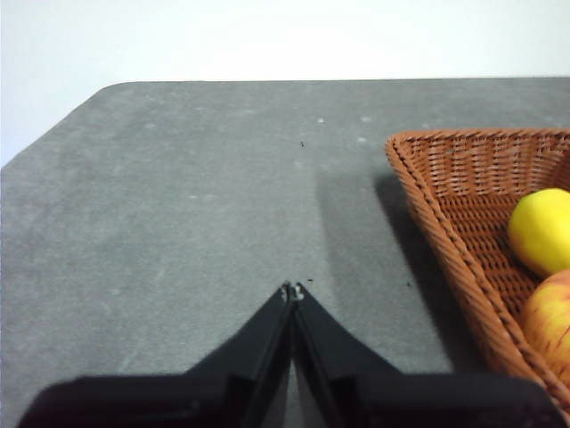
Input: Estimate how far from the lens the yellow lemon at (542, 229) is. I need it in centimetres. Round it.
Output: ~27 cm
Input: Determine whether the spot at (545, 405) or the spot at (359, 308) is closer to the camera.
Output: The spot at (545, 405)
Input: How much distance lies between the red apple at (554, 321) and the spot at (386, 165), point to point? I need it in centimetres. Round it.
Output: ~29 cm
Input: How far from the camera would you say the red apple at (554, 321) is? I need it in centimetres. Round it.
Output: ~18 cm
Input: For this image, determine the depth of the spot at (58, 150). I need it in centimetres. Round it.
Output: ~49 cm
